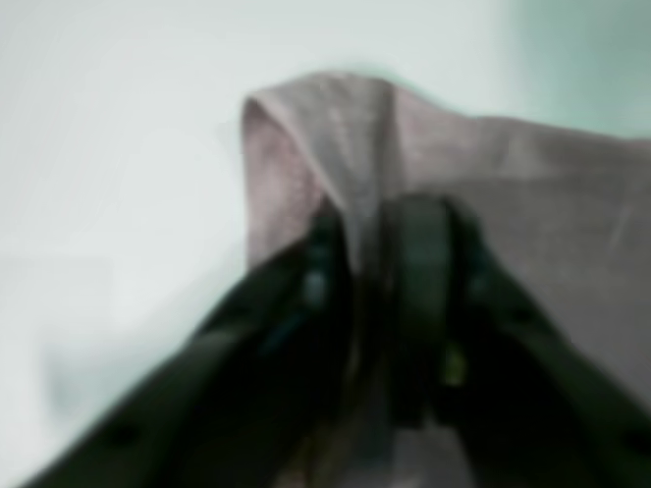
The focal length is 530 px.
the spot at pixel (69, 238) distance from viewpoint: 127 mm
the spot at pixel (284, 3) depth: 127 mm
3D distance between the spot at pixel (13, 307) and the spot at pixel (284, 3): 92 mm
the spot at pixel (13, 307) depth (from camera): 127 mm
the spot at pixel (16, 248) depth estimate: 127 mm
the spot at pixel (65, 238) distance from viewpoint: 127 mm
